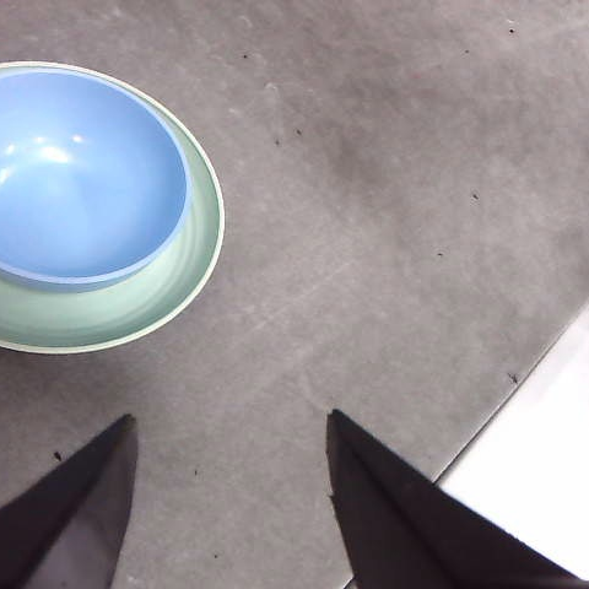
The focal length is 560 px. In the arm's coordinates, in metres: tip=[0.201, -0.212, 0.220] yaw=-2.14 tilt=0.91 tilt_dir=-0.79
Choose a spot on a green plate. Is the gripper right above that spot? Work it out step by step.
Green plate: at (5, 313)
Going straight down, the gripper lands at: (131, 538)
Gap right in the image ~ -0.080 m
Gap up in the image ~ 0.109 m
Image right, in the arm's axes = (cos(yaw), sin(yaw)) = (cos(-2.14), sin(-2.14)) = (-0.539, -0.842)
Image up, in the arm's axes = (-sin(yaw), cos(yaw)) = (0.842, -0.539)
Move = gap right * image right + gap up * image up = -0.080 * (-0.539, -0.842) + 0.109 * (0.842, -0.539) = (0.135, 0.009) m
Goal = tip + move = (0.201, -0.212) + (0.135, 0.009) = (0.336, -0.203) m
Distance to move = sqrt(0.135**2 + 0.009**2) = 0.135 m
Lined up (within 0.02 m)? 0.135 >= 0.02, so no
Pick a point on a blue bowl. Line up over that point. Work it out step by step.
Blue bowl: at (57, 177)
Going straight down, the gripper lands at: (131, 538)
Gap right in the image ~ -0.068 m
Gap up in the image ~ 0.206 m
Image right, in the arm's axes = (cos(yaw), sin(yaw)) = (cos(-2.14), sin(-2.14)) = (-0.539, -0.842)
Image up, in the arm's axes = (-sin(yaw), cos(yaw)) = (0.842, -0.539)
Move = gap right * image right + gap up * image up = -0.068 * (-0.539, -0.842) + 0.206 * (0.842, -0.539) = (0.210, -0.054) m
Goal = tip + move = (0.201, -0.212) + (0.210, -0.054) = (0.411, -0.266) m
Distance to move = sqrt(0.210**2 + (-0.054)**2) = 0.217 m
Lined up before the move (within 0.02 m)? 0.217 >= 0.02, so no
